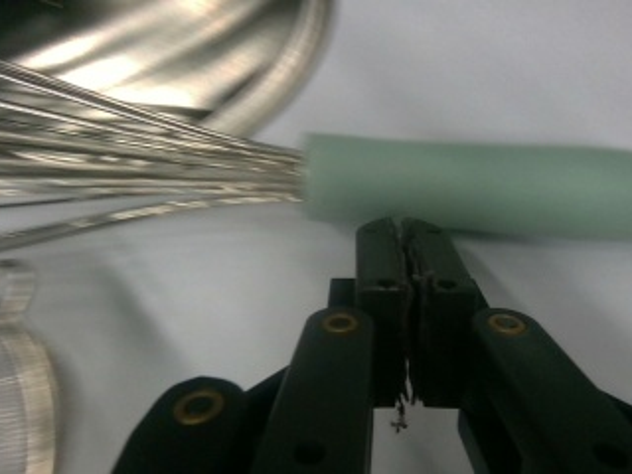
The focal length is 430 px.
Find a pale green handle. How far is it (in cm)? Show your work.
Location: (557, 192)
Opposite edges: (536, 233), (540, 146)
Apparent span = sqrt((540 - 536)^2 + (233 - 146)^2) = 87 px
Physical span ≈ 2.4 cm
Depth = focal length * physical span / apparent span = 430 * 2.4 / 87 = 11.9 cm
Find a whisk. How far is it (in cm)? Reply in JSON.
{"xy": [46, 155], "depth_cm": 13.0}
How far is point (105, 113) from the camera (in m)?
0.13
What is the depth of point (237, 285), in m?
0.12
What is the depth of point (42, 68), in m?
0.14
